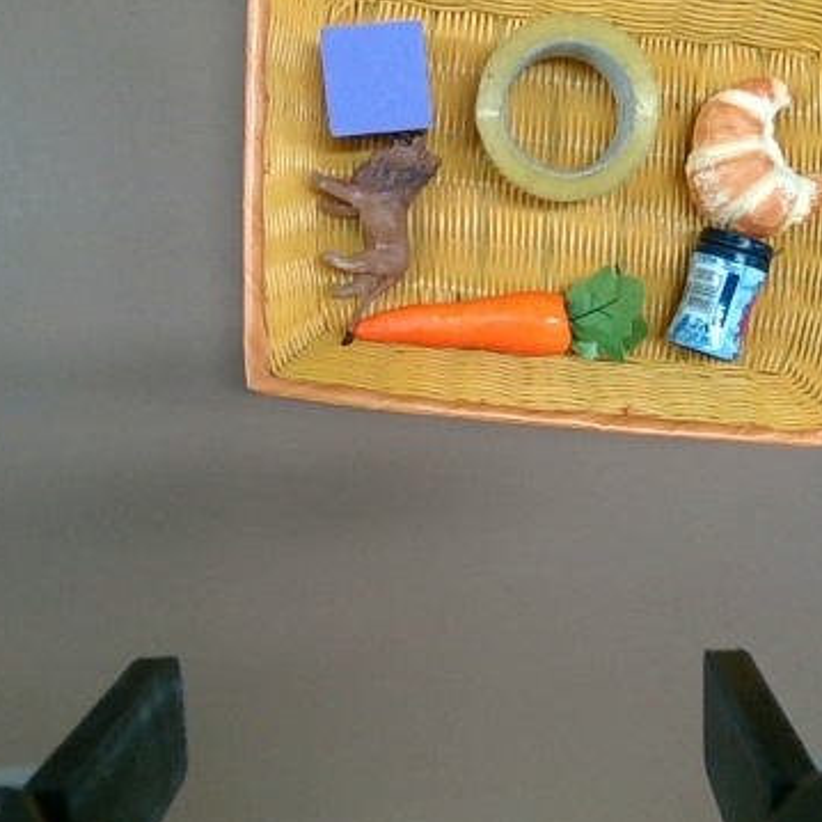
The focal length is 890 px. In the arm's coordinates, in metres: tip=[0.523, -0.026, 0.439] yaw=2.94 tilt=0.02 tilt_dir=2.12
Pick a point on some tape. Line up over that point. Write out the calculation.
Tape: pixel (594, 42)
Going straight down, the gripper lands at: (474, 353)
Offset right in the picture ≈ 0.074 m
Offset up in the picture ≈ 0.192 m
Picture right, in the arm's axes = (cos(yaw), sin(yaw)) = (cos(2.94), sin(2.94)) = (-0.980, 0.200)
Picture up, in the arm's axes = (-sin(yaw), cos(yaw)) = (-0.200, -0.980)
Move = offset right × picture right + offset up × picture up = 0.074 × (-0.980, 0.200) + 0.192 × (-0.200, -0.980) = (-0.111, -0.173) m
Target = tip + move = (0.523, -0.026) + (-0.111, -0.173) = (0.412, -0.199) m
Distance to move = √((-0.111)² + (-0.173)²) = 0.206 m
Already lined up (within 0.02 m)? 0.206 ≥ 0.02, so no
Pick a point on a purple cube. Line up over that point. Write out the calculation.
Purple cube: pixel (374, 65)
Going straight down, the gripper lands at: (474, 353)
Offset right in the picture ≈ -0.055 m
Offset up in the picture ≈ 0.175 m
Picture right, in the arm's axes = (cos(yaw), sin(yaw)) = (cos(2.94), sin(2.94)) = (-0.980, 0.200)
Picture up, in the arm's axes = (-sin(yaw), cos(yaw)) = (-0.200, -0.980)
Move = offset right × picture right + offset up × picture up = -0.055 × (-0.980, 0.200) + 0.175 × (-0.200, -0.980) = (0.019, -0.182) m
Target = tip + move = (0.523, -0.026) + (0.019, -0.182) = (0.542, -0.208) m
Distance to move = √(0.019² + (-0.182)²) = 0.183 m
Already lined up (within 0.02 m)? 0.183 ≥ 0.02, so no
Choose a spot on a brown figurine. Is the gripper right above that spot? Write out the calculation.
Brown figurine: pixel (378, 193)
Going straight down, the gripper lands at: (474, 353)
Offset right in the picture ≈ -0.058 m
Offset up in the picture ≈ 0.104 m
Picture right, in the arm's axes = (cos(yaw), sin(yaw)) = (cos(2.94), sin(2.94)) = (-0.980, 0.200)
Picture up, in the arm's axes = (-sin(yaw), cos(yaw)) = (-0.200, -0.980)
Move = offset right × picture right + offset up × picture up = -0.058 × (-0.980, 0.200) + 0.104 × (-0.200, -0.980) = (0.036, -0.114) m
Target = tip + move = (0.523, -0.026) + (0.036, -0.114) = (0.559, -0.140) m
Distance to move = √(0.036² + (-0.114)²) = 0.120 m
Lined up (within 0.02 m)? 0.120 ≥ 0.02, so no
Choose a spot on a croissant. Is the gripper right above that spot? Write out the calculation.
Croissant: pixel (752, 193)
Going straight down, the gripper lands at: (474, 353)
Offset right in the picture ≈ 0.172 m
Offset up in the picture ≈ 0.102 m
Picture right, in the arm's axes = (cos(yaw), sin(yaw)) = (cos(2.94), sin(2.94)) = (-0.980, 0.200)
Picture up, in the arm's axes = (-sin(yaw), cos(yaw)) = (-0.200, -0.980)
Move = offset right × picture right + offset up × picture up = 0.172 × (-0.980, 0.200) + 0.102 × (-0.200, -0.980) = (-0.189, -0.066) m
Target = tip + move = (0.523, -0.026) + (-0.189, -0.066) = (0.334, -0.092) m
Distance to move = √((-0.189)² + (-0.066)²) = 0.200 m
Lined up (within 0.02 m)? 0.200 ≥ 0.02, so no
